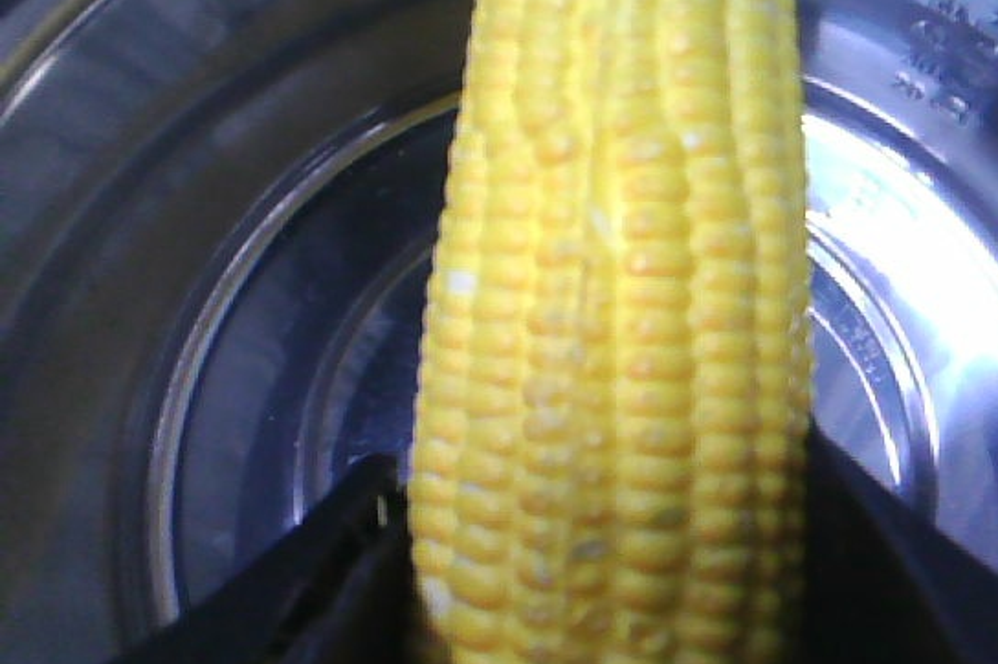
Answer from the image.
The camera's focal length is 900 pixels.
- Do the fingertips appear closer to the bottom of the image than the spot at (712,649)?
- No.
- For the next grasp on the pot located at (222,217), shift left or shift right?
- Left.
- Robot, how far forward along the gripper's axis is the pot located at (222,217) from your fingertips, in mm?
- 79 mm.
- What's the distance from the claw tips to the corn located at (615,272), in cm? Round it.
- 4 cm.
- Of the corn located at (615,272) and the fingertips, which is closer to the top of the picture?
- The corn located at (615,272).
